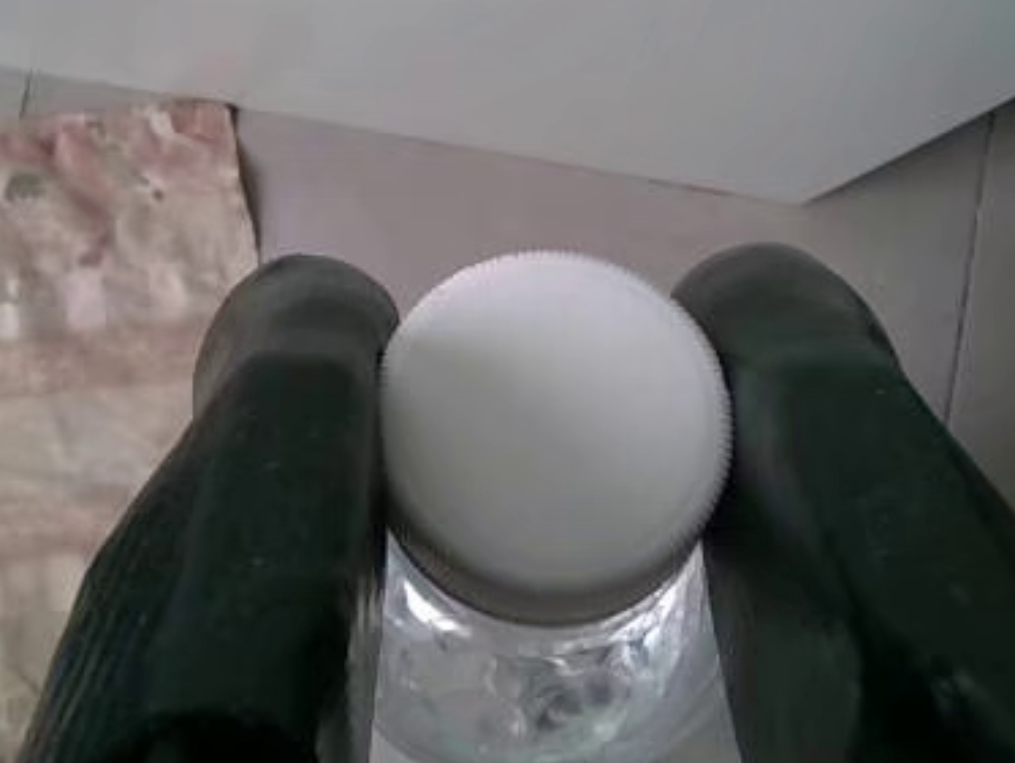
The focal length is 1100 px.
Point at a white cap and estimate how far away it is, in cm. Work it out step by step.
Position in the image: (552, 392)
Opposite edges: (554, 253), (554, 623)
Size in the image = 623 - 253 = 370 px
Real size ~ 2.7 cm
Depth = focal length * real size / size in the image = 1100 * 2.7 / 370 = 8.0 cm
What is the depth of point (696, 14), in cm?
36.6
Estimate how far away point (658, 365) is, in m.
0.079
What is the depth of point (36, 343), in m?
0.670
